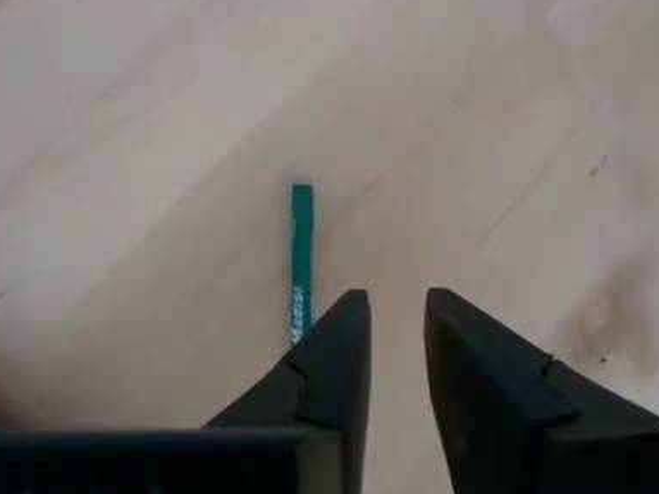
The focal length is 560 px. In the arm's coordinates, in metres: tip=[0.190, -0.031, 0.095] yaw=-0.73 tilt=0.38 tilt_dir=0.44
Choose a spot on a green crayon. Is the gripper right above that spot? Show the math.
Green crayon: at (300, 259)
Going straight down, the gripper lands at: (326, 272)
Offset right in the picture: about -0.010 m
Offset up in the picture: about 0.006 m
Picture right, in the arm's axes = (cos(yaw), sin(yaw)) = (cos(-0.73), sin(-0.73)) = (0.745, -0.667)
Picture up, in the arm's axes = (-sin(yaw), cos(yaw)) = (0.667, 0.745)
Move = offset right * picture right + offset up * picture up = -0.010 * (0.745, -0.667) + 0.006 * (0.667, 0.745) = (-0.003, 0.011) m
Goal = tip + move = (0.190, -0.031) + (-0.003, 0.011) = (0.187, -0.020) m
Distance to move = sqrt((-0.003)^2 + 0.011^2) = 0.011 m
Lined up (within 0.02 m)? 0.011 < 0.02, so yes
